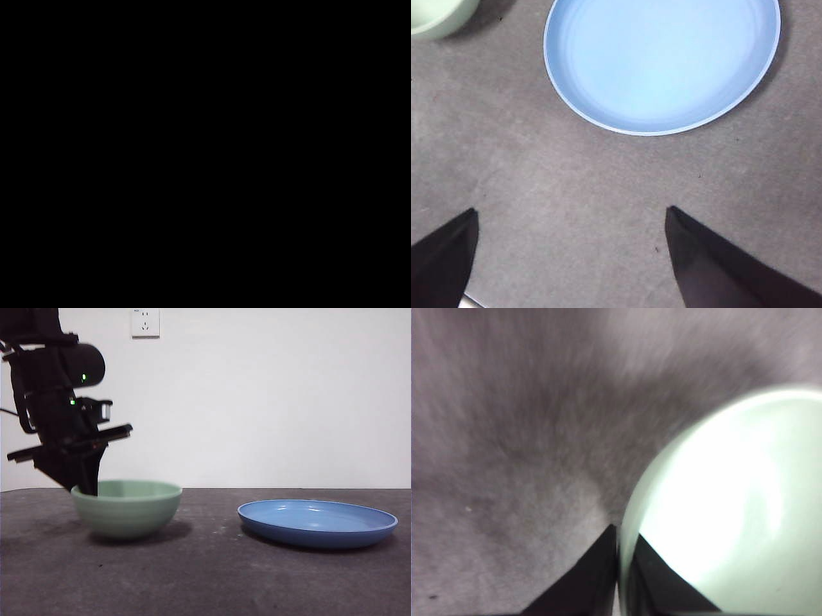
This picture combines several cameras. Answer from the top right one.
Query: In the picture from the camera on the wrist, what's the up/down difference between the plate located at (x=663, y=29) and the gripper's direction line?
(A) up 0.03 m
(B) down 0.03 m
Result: (A)
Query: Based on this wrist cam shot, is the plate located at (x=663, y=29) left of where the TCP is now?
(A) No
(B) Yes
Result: (A)
